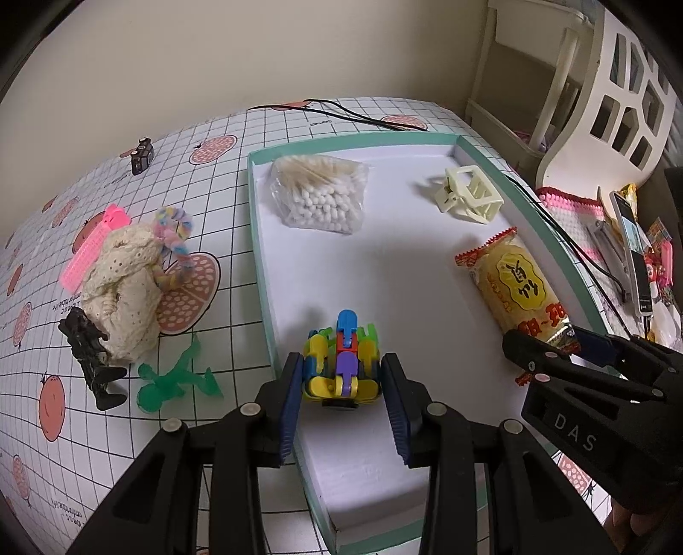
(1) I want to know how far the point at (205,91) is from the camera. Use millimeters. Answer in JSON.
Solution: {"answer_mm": 304}
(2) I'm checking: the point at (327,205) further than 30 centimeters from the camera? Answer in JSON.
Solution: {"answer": false}
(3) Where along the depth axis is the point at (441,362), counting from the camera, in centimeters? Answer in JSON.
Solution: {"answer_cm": 14.7}
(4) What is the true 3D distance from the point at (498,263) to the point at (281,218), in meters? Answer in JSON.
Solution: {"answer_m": 0.166}
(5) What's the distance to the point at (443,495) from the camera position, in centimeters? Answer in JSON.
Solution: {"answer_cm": 4.3}
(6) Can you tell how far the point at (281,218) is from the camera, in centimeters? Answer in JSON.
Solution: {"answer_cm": 20.1}
